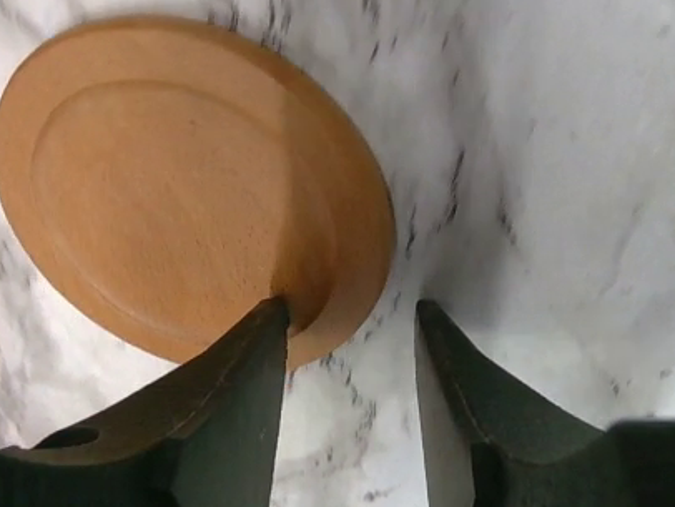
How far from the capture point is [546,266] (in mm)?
135

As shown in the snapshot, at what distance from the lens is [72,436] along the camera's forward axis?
78 millimetres

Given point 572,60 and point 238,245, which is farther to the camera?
point 238,245

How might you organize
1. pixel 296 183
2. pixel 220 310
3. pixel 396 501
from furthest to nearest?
pixel 396 501 > pixel 220 310 > pixel 296 183

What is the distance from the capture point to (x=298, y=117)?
122 millimetres

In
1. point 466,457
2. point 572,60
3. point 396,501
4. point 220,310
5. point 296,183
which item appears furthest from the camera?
point 396,501

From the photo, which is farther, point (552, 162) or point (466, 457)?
point (552, 162)

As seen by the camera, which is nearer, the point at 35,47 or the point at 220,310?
the point at 35,47

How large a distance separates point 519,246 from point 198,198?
68 millimetres

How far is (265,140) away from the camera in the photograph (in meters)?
0.127

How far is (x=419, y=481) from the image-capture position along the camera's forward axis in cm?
19.1

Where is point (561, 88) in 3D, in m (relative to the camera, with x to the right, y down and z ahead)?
(0.039, -0.029, 0.111)

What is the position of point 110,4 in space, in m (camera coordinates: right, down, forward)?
(-0.043, -0.047, 0.124)

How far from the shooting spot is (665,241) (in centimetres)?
12.4

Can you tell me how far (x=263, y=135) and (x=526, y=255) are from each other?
59 millimetres

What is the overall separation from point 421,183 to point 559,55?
36 mm

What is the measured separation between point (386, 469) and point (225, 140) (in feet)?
0.366

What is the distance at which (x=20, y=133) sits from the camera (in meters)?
0.142

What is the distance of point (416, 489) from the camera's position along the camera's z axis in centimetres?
19.3

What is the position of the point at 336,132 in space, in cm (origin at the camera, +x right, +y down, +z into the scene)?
(0.0, -2.3, 12.4)

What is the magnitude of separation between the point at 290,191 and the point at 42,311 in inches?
3.72

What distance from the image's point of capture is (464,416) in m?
0.083

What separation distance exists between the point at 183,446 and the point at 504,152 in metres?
0.080
